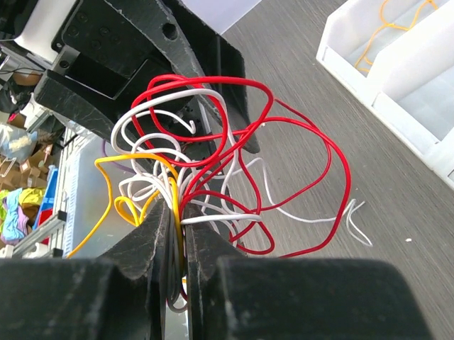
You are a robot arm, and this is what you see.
From the viewpoint of this photo, the white divided tray at 419,86 is 0.382 meters away.
The left-right offset of the white divided tray at 419,86 with respect to the end effector is 0.299 meters to the right.
